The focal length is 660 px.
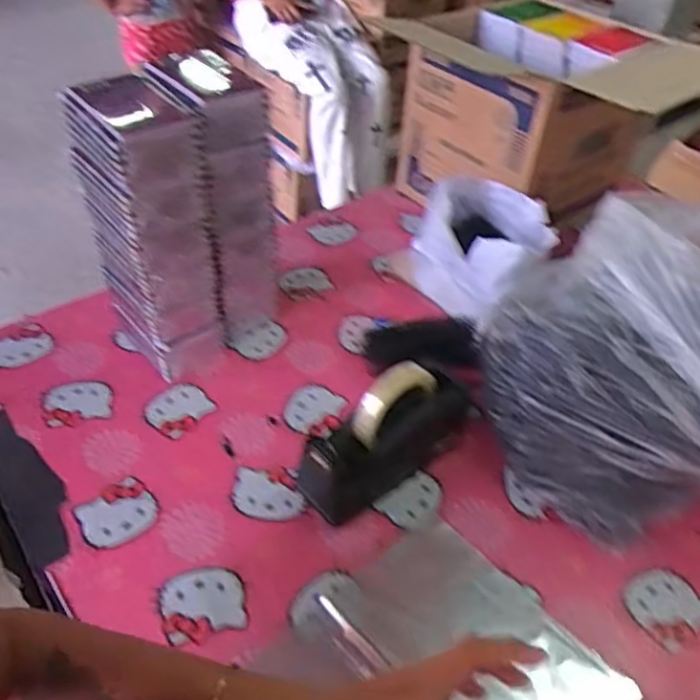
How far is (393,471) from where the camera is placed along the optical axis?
29.42 inches

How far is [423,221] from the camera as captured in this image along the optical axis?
110.5 cm

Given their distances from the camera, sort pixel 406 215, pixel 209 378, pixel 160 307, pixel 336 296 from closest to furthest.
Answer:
pixel 160 307 → pixel 209 378 → pixel 336 296 → pixel 406 215

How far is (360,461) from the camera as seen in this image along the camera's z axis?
2.345 ft

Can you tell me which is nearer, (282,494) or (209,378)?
(282,494)

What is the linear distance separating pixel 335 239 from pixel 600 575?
2.220 feet

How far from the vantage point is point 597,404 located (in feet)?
2.218

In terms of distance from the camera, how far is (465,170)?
3.662 feet

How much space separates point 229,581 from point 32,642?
9.80 inches

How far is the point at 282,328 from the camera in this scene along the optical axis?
0.959 meters

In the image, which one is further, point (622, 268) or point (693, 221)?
point (693, 221)

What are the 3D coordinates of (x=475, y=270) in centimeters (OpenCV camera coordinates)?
(18.7, -11.9, 97.7)

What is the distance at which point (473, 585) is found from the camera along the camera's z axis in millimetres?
656

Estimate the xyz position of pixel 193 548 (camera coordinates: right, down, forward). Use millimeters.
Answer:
(-163, 206, 682)

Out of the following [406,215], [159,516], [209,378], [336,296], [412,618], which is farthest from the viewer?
[406,215]

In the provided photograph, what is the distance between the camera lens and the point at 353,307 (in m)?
1.003

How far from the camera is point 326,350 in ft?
3.097

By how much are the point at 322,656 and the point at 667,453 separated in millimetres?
397

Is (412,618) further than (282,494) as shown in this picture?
No

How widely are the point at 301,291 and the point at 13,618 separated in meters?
0.654

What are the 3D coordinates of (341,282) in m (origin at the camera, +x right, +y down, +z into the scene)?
(-0.013, -0.109, 1.064)

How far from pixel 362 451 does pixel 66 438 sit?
37.0 cm

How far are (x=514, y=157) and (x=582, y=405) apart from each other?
0.513m
